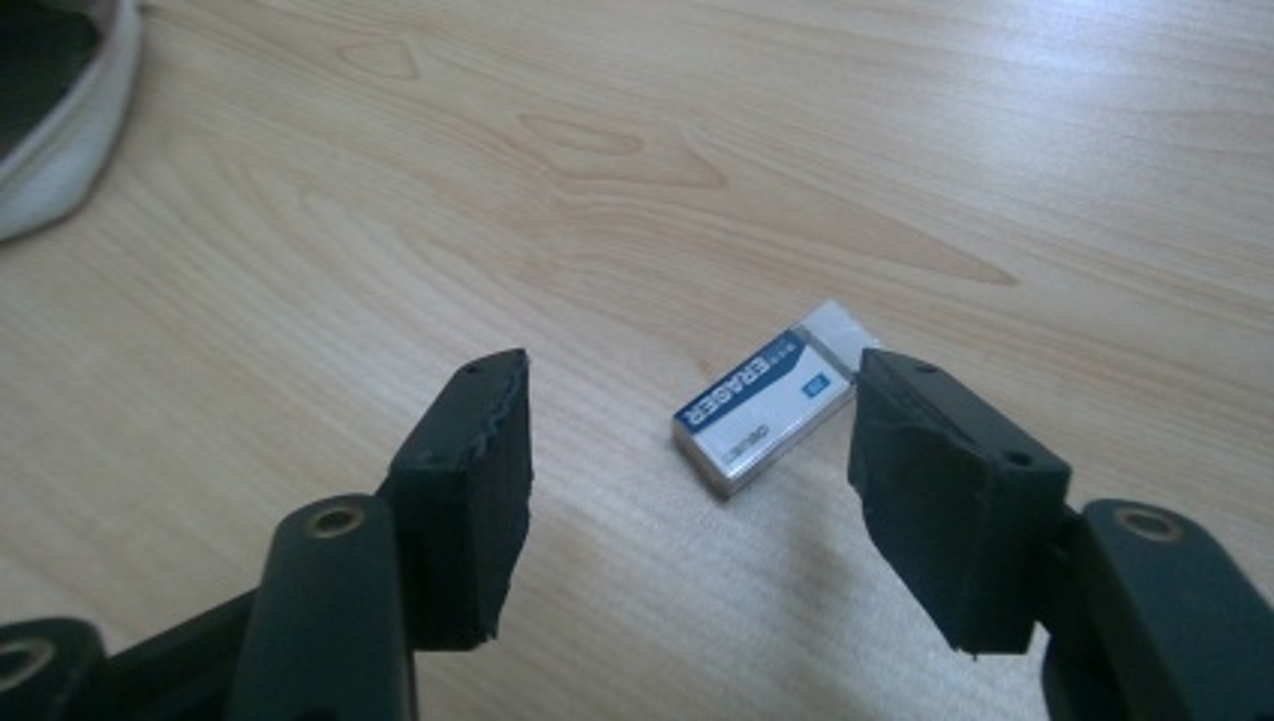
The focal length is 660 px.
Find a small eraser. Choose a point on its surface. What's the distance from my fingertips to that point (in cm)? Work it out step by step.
Where the fingertips would meet: at (687, 398), depth ~ 11.2 cm
Small eraser: at (785, 389), depth ~ 12.9 cm
Forward = object depth - fingertip depth = 12.9 - 11.2 = 1.7 cm
Right of the fingertips ~ 2.1 cm
Down from the fingertips ~ -0.1 cm
Total distance = sqrt(forward**2 + right**2 + down**2) = sqrt(1.7**2 + 2.1**2 + (-0.1)**2) = 2.7 cm
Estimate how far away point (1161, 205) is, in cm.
15.6
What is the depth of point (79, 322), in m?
0.159
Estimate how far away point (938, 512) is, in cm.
7.7
